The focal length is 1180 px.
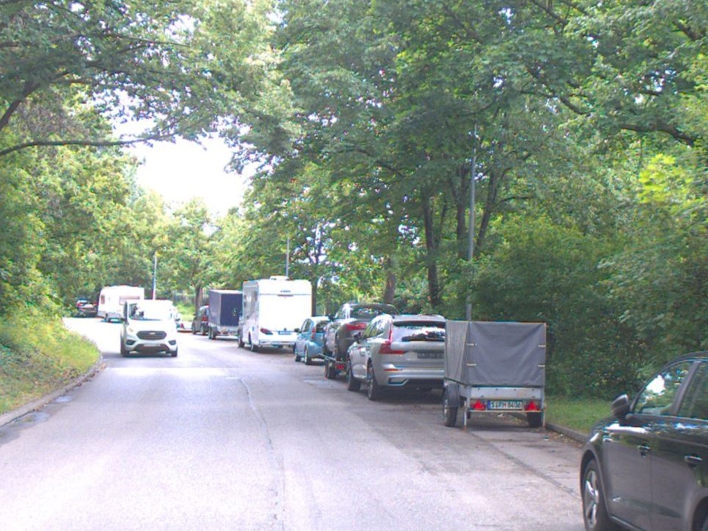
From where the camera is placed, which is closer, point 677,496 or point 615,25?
point 677,496

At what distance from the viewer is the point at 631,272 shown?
15.5 meters

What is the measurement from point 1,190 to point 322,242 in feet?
90.1

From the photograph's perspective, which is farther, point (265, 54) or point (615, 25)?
point (265, 54)

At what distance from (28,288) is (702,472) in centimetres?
2593

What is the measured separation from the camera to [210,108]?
932 inches

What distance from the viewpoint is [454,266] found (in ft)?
92.3

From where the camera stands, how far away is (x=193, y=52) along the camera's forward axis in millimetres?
21278

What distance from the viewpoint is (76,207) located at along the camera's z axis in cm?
4035

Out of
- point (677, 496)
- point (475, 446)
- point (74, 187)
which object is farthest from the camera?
point (74, 187)

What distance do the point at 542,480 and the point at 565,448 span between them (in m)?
3.24

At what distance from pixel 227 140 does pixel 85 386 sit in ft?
23.0

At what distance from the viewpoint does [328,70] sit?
1063 inches

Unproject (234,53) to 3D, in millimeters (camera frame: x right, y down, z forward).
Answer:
(-2079, -3496, 20640)

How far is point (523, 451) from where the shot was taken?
14.5m

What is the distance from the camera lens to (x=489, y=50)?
700 inches

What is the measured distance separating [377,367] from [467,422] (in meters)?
5.87

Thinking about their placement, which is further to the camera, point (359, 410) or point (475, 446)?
point (359, 410)

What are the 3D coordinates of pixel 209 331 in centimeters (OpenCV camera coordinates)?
(-795, 347, 6469)

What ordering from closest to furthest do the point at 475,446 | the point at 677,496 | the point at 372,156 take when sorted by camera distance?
the point at 677,496 → the point at 475,446 → the point at 372,156

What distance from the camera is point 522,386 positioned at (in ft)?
56.9

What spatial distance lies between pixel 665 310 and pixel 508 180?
15.6 meters

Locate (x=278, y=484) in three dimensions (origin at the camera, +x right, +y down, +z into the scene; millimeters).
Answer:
(-734, 2018, 11325)
